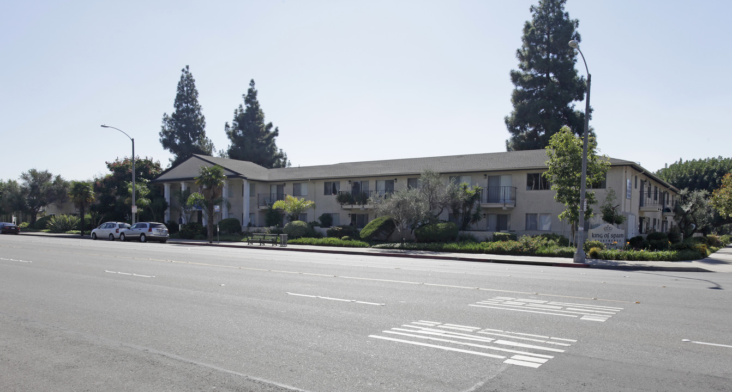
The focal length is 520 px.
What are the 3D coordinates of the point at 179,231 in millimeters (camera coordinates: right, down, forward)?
(-15835, 3037, 44031)

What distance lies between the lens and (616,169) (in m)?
31.2

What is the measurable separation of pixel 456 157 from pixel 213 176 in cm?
1891

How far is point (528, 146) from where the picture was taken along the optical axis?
2169 inches

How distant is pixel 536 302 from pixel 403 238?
2389 cm

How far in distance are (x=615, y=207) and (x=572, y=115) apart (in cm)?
2783

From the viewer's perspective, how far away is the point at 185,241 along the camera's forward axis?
3850 cm

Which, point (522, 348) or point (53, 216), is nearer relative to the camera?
point (522, 348)

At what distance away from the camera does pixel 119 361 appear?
19.7ft

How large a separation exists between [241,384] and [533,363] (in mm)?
3192

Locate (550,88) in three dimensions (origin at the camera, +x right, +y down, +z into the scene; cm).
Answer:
(1906, -1112, 5347)

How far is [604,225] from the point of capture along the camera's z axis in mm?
25094

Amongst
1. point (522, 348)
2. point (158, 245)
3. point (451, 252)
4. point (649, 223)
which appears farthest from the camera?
point (649, 223)

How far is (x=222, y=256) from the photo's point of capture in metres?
22.1

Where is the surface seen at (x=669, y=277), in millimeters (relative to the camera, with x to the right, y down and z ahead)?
(9377, 2519, 16000)

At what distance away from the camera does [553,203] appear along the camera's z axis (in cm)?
3309

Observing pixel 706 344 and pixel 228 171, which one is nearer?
pixel 706 344

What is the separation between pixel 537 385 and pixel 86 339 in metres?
5.79

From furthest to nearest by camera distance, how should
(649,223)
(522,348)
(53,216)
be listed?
(53,216), (649,223), (522,348)

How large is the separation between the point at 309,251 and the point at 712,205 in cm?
3277

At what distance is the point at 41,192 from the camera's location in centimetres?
6119

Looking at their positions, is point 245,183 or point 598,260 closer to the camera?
point 598,260

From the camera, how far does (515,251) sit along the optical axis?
1009 inches
